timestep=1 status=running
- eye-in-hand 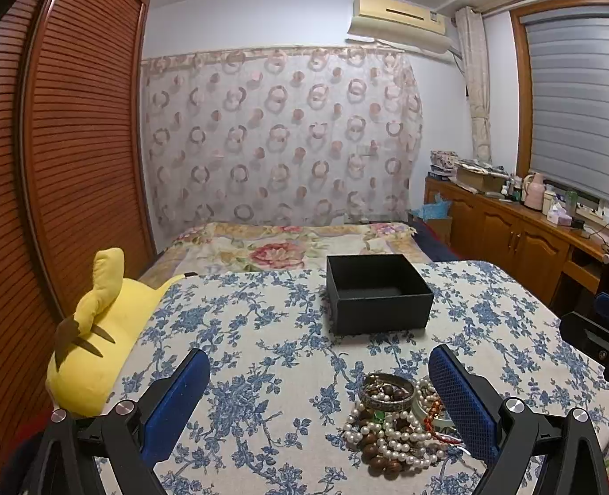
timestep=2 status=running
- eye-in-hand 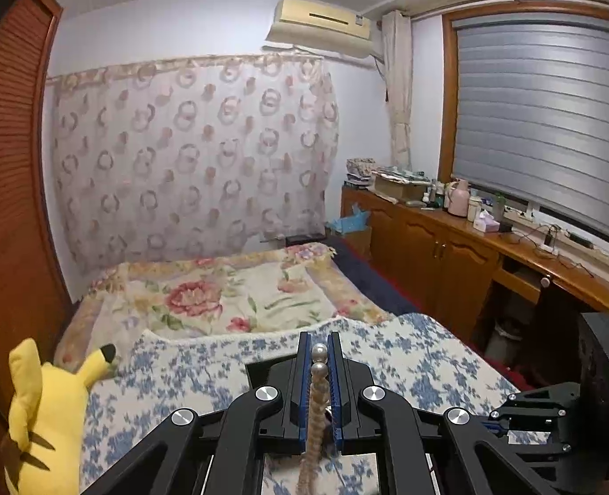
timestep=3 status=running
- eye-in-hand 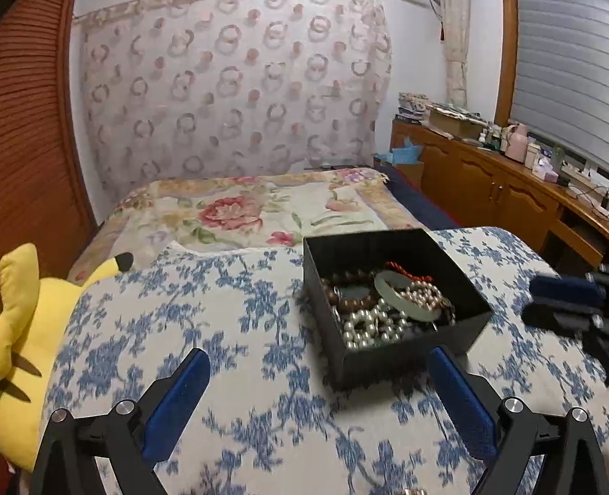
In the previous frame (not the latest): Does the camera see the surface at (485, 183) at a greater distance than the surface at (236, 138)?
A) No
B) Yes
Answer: A) No
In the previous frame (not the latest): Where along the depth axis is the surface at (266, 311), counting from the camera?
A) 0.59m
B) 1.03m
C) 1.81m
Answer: B) 1.03m
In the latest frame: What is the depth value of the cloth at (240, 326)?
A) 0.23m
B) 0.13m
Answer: A) 0.23m
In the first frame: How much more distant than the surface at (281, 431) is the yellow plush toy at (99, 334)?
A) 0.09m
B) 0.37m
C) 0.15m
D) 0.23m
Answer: D) 0.23m
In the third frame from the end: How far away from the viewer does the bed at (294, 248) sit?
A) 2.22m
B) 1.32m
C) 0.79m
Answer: B) 1.32m
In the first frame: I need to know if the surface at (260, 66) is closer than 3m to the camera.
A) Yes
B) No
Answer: A) Yes
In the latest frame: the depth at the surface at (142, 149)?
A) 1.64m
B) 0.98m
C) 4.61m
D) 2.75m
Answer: A) 1.64m
